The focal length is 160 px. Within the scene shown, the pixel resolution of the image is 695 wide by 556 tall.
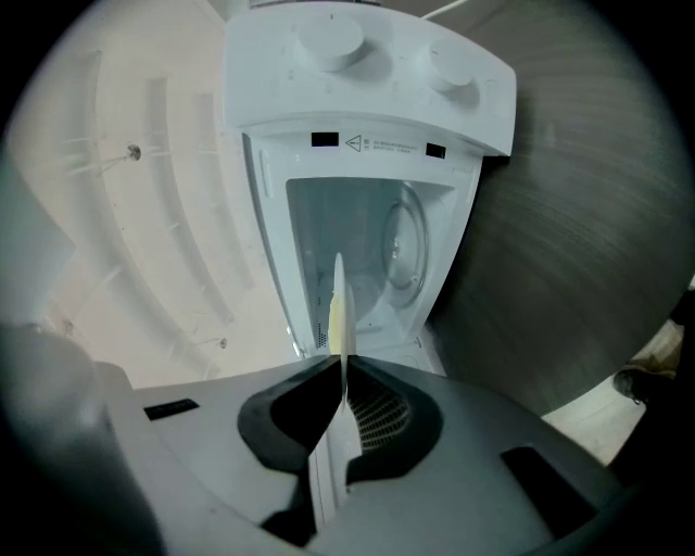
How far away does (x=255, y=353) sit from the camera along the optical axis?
3420 millimetres

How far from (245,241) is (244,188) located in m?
1.695

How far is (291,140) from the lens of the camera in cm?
9.5

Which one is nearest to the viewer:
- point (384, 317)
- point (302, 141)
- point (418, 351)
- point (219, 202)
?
point (302, 141)

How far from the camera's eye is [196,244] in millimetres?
2723

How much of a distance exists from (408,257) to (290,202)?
0.205 metres

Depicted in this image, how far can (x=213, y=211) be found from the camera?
3.204 metres

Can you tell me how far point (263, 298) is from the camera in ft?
14.893

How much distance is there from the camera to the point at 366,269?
45.7 cm

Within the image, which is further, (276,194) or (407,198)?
(407,198)

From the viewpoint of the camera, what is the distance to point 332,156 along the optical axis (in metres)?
0.108

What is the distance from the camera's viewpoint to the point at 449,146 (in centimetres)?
10.7

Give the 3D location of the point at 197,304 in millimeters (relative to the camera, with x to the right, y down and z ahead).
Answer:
(-3177, 586, 2735)

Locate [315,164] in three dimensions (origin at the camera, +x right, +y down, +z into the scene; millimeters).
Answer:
(-24, -86, 109)

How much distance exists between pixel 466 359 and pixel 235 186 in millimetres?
5651

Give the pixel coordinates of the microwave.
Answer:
(369, 65)

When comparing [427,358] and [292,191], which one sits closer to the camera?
[292,191]

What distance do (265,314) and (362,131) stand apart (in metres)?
4.812

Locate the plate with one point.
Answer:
(338, 315)
